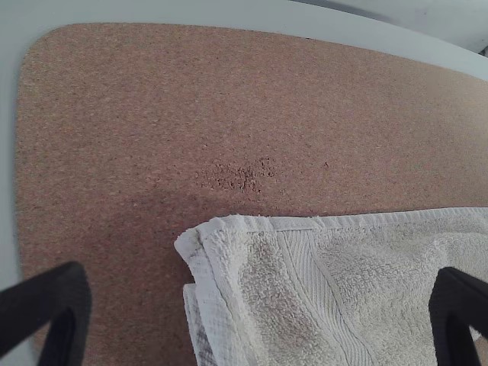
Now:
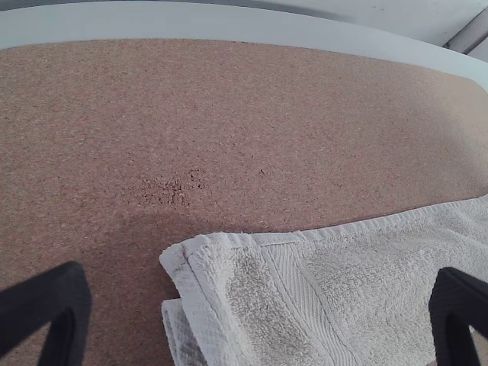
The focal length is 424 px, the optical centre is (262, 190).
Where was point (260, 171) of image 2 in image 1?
[324, 163]
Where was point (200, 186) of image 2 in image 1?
[270, 174]
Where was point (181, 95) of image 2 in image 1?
[251, 85]
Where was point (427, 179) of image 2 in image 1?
[469, 182]
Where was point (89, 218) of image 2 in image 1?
[162, 199]
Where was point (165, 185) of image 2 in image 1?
[237, 171]
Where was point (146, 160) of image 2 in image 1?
[219, 145]
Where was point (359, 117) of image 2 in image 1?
[411, 119]
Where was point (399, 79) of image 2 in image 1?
[446, 85]
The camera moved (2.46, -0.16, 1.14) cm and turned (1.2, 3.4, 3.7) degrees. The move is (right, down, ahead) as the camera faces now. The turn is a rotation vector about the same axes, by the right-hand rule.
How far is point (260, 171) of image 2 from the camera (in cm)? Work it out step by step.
In image 1: (324, 163)
Lens distortion: small
Without the rotation = (324, 163) rotated by (-1.2, -3.4, -3.7) degrees = (297, 169)
Disparity in x = 297 − 260 = 37 px
Pixels from centre = 297 − 262 = 35 px
Depth = (focal length × move right − pixels from centre × move ahead) ÷ disparity = (424 × 2.46 − 35 × 1.14) ÷ 37 = (1043.04 − 39.9) ÷ 37 = 1003.14 ÷ 37 = 27.1 cm
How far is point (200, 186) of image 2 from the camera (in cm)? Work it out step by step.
In image 1: (270, 174)
Lens distortion: small
Without the rotation = (270, 174) rotated by (-1.2, -3.4, -3.7) degrees = (244, 183)
Disparity in x = 244 − 200 = 44 px
Pixels from centre = 244 − 262 = -18 px
Depth = (focal length × move right − pixels from centre × move ahead) ÷ disparity = (424 × 2.46 − (-18) × 1.14) ÷ 44 = (1043.04 − (-20.52)) ÷ 44 = 1063.56 ÷ 44 = 24.2 cm
